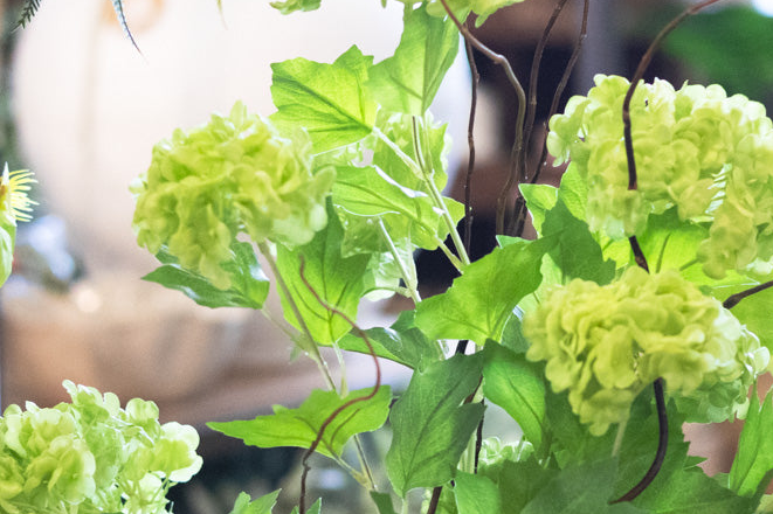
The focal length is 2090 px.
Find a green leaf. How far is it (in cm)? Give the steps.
Position in the image: (313, 422)
Opposite edges: (211, 426), (387, 408)
Size in the image = sqrt((387 - 211)^2 + (426 - 408)^2) = 177 px
Physical size ≈ 9.5 cm
Distance from the camera = focal length * physical size / size in the image = 2090 * 9.5 / 177 = 112.2 cm
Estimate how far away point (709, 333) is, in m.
1.016
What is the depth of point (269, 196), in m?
1.033
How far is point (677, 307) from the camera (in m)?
1.017
